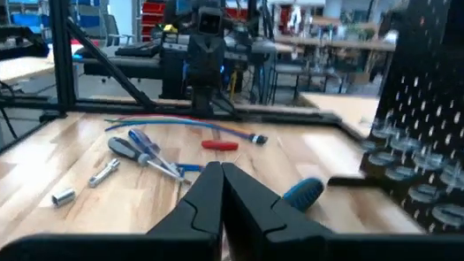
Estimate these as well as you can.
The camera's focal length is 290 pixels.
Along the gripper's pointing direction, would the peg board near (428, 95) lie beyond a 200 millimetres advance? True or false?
True.
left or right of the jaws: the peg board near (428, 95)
right
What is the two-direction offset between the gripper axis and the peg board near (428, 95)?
Right: 277 millimetres and down: 30 millimetres.
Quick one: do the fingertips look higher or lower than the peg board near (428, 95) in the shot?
Lower.
